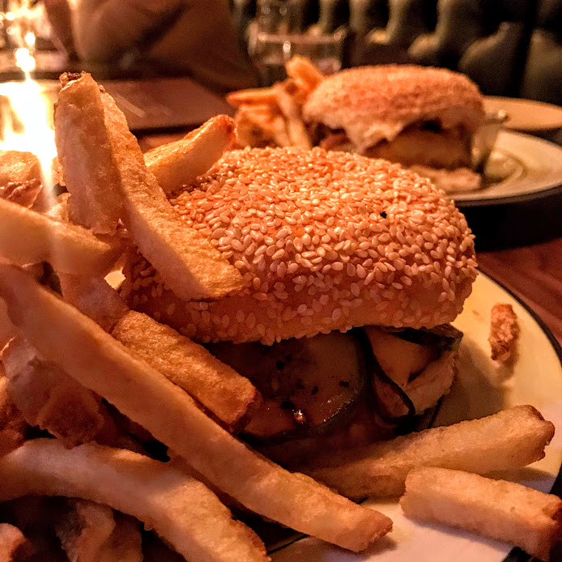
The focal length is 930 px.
Q: The pickle slice near (300,383) vs the pile of french fries near (277,108): is the first one nearer the camera?
A: Yes
Q: Which one is less deep in the scene, pixel (64,327) or pixel (338,297)?
A: Going with pixel (64,327).
Q: If you measured from the camera, would pixel (330,438) or pixel (299,43) be closer?
A: Pixel (330,438), I think.
Q: The sesame seed bun near (317,248) is how far from the camera, in inches?
A: Looks like 11.0 inches.
Q: From where this photo was taken, how far away is the french fry near (440,452), in inches?
A: The camera is 10.3 inches from the french fry near (440,452).
